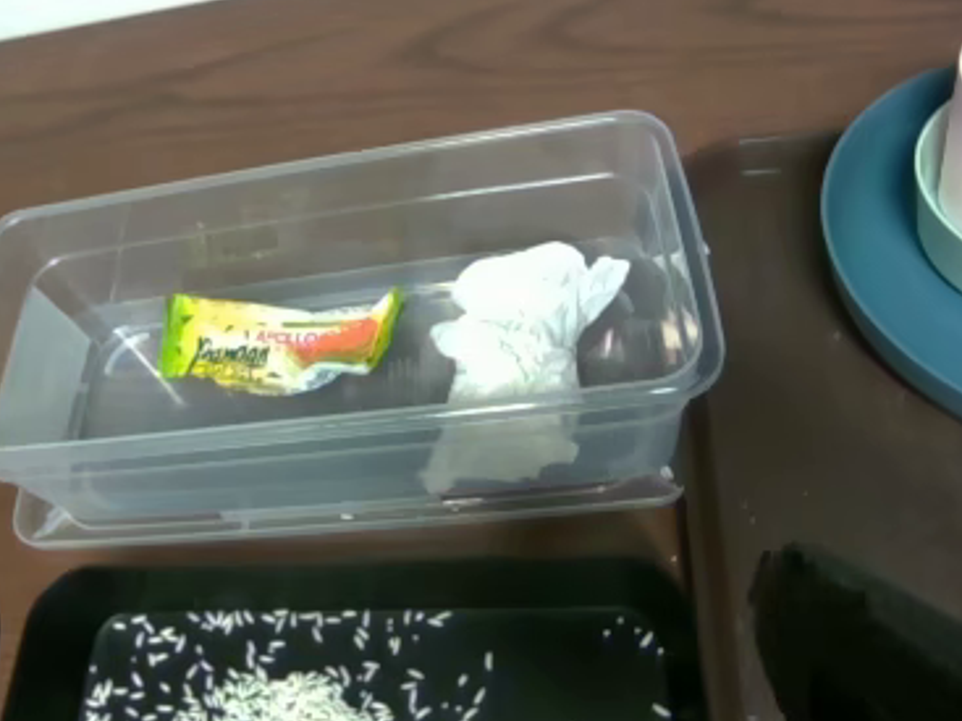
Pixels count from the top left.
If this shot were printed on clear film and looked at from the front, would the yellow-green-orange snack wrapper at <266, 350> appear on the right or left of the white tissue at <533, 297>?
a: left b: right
a

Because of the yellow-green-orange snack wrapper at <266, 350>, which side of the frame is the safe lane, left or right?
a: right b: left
a

